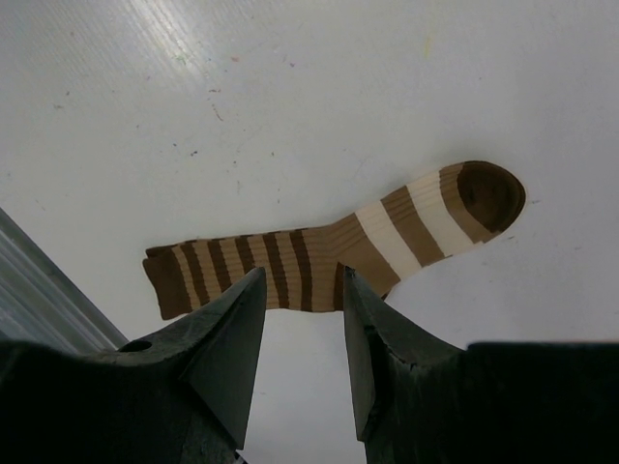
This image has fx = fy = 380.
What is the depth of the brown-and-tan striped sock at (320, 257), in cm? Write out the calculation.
Physical span ≈ 32.2 cm
Edges: (159, 302), (523, 202)
Apparent span = sqrt((523 - 159)^2 + (302 - 202)^2) = 377 px
Distance = focal length * physical span / apparent span = 380 * 32.2 / 377 = 32.5 cm
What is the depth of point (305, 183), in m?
0.310
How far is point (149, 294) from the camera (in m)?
0.363
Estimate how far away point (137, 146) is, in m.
0.303
